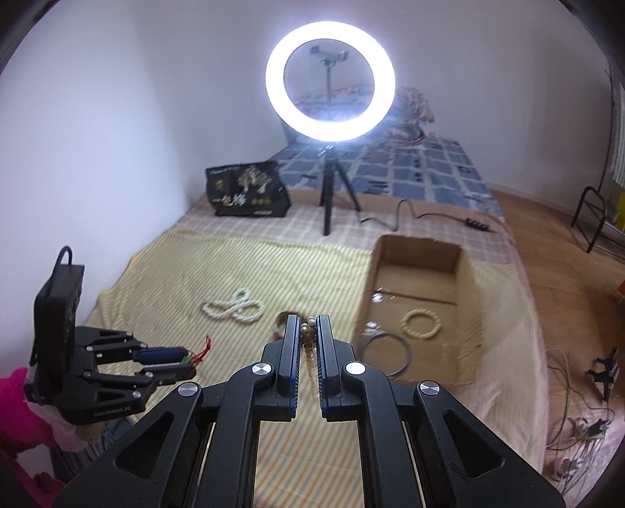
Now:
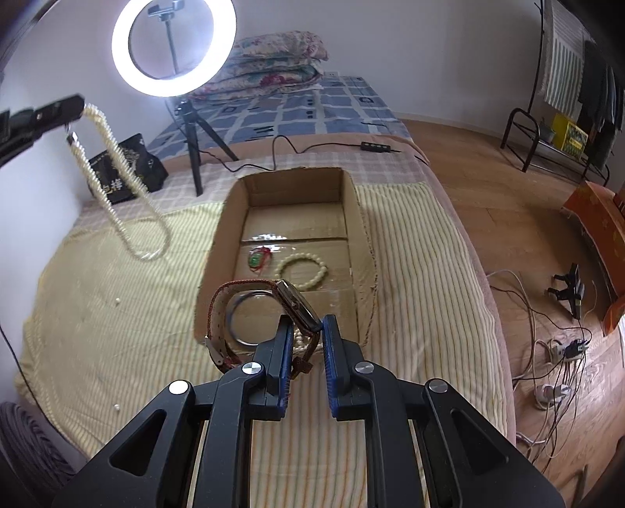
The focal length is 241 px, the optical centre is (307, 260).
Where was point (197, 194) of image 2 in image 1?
[325, 233]
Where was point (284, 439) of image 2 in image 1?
hidden
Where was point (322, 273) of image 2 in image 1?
[437, 329]
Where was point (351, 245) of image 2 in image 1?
[459, 310]
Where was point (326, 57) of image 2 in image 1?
[432, 120]
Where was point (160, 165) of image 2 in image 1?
[286, 194]
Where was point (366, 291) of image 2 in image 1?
[470, 347]
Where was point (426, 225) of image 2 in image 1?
[511, 303]
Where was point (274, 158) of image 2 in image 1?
[397, 218]
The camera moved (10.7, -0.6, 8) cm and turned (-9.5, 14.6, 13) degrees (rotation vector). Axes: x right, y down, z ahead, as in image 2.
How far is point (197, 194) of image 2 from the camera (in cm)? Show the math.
In image 1: (325, 233)
Lens distortion: too large to triangulate
Depth by eye ≈ 44.8 cm
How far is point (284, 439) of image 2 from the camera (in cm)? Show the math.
In image 1: hidden, so can't triangulate
Depth by eye ≈ 19.0 cm
